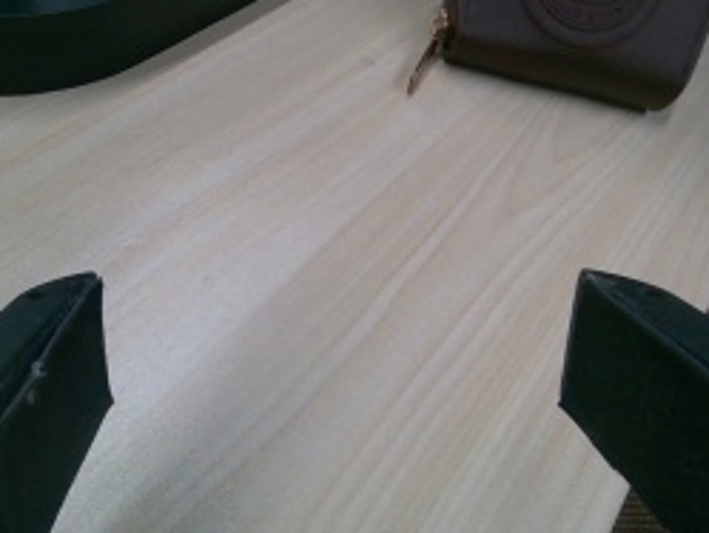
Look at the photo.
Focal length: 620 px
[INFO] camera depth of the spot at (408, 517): 15.6 cm
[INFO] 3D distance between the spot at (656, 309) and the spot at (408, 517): 9.3 cm
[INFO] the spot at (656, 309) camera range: 8.6 cm
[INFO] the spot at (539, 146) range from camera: 25.0 cm
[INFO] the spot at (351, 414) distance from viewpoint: 16.5 cm
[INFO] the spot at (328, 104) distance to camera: 22.8 cm
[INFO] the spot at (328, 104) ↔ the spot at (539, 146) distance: 8.5 cm
